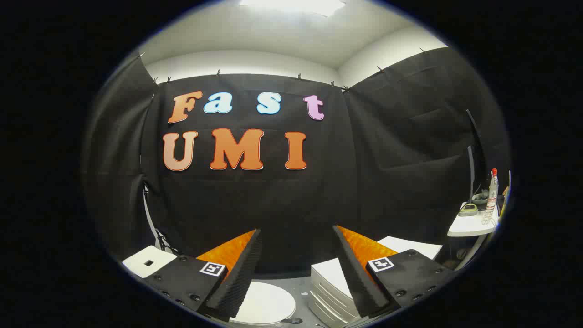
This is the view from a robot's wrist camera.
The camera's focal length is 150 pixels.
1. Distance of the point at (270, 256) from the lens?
106 cm.
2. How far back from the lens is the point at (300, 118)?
120 cm.
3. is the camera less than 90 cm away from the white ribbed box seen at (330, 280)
Yep.
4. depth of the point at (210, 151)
96 cm.
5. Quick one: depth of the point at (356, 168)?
129 cm.
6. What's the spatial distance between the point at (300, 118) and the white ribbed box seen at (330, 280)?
127 cm.
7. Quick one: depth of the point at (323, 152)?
124 cm.
